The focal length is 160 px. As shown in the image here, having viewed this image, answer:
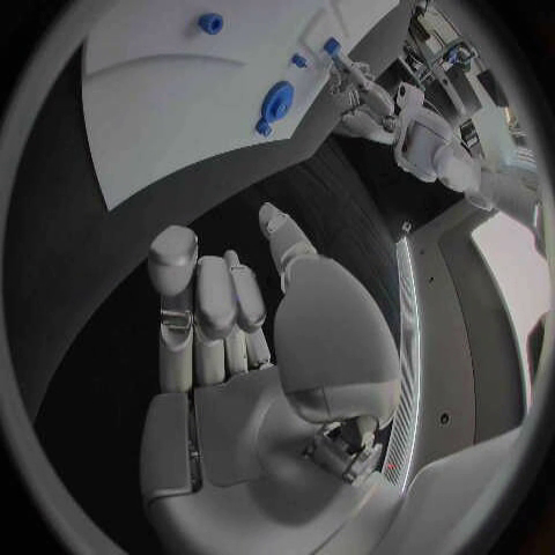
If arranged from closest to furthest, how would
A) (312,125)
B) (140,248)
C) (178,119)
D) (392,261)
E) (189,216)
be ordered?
(178,119) → (140,248) → (189,216) → (312,125) → (392,261)

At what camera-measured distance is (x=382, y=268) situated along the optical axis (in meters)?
1.683

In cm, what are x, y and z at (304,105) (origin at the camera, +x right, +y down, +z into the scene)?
(6.7, -29.1, 25.0)

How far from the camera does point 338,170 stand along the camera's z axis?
5.226 feet

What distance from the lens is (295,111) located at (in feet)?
0.815

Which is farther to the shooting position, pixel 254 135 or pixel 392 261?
pixel 392 261

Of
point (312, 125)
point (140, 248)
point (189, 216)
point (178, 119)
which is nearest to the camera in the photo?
point (178, 119)

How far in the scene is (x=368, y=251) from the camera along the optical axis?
5.037ft

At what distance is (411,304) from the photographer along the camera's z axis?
1.760 metres

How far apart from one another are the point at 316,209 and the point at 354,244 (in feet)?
1.738

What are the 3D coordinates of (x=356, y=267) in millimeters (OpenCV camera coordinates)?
(768, -71, 1311)

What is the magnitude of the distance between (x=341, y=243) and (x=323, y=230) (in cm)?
23.5

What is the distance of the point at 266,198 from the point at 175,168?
0.801 metres

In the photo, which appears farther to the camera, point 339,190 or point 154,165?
point 339,190

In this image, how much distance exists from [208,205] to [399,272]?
289.2 cm

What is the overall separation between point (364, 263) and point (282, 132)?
1.465 metres

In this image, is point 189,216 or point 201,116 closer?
point 201,116

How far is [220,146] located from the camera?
0.185 metres

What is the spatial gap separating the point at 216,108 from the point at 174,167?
2.91 inches

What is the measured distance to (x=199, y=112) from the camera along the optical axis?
0.116 m

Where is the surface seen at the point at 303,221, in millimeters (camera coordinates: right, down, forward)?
(212, -310, 1041)

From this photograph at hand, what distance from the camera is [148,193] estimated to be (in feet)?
0.476

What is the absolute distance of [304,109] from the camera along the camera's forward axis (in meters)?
0.264
